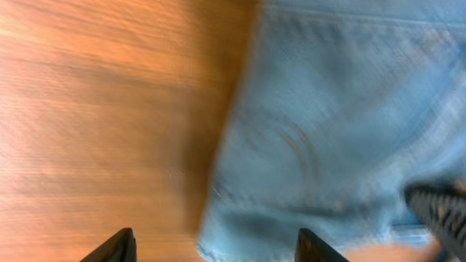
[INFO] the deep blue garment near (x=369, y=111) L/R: Right
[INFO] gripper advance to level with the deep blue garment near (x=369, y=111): 13.8 centimeters
